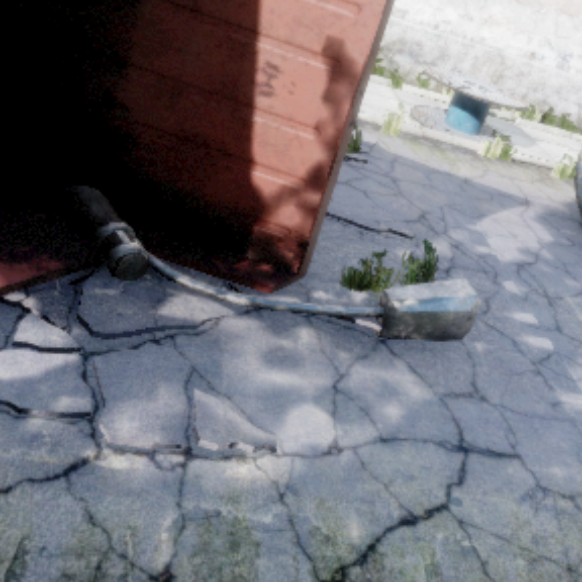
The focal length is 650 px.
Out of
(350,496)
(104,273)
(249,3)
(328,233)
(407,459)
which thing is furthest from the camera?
(328,233)

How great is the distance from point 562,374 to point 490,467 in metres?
1.54

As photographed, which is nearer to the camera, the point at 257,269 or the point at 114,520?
the point at 114,520

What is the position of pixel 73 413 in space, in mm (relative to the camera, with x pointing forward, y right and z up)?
(3942, -1106, -594)

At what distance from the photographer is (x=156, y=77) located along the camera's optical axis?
16.3ft

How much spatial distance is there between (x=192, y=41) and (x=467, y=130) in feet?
25.4

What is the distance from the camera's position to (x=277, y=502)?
3.78 m

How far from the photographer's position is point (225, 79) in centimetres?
483

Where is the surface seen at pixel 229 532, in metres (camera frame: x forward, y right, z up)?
(3.58, -0.25, -1.13)

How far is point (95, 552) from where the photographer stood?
3366 mm

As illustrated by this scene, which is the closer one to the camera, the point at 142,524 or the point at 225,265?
the point at 142,524

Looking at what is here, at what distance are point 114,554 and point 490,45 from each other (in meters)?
12.9

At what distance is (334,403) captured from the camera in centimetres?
450

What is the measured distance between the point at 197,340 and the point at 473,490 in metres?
2.04

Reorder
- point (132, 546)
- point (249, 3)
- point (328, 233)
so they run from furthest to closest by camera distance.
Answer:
point (328, 233) → point (249, 3) → point (132, 546)

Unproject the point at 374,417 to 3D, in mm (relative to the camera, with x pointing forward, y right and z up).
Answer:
(4475, 583, -795)

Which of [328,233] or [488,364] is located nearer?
[488,364]

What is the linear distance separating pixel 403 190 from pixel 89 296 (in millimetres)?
4539

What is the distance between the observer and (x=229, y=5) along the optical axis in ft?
14.9

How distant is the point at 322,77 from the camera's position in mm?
4654

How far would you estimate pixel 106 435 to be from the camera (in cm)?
389

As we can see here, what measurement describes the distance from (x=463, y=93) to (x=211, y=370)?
7.80 m

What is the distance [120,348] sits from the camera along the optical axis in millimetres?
4491
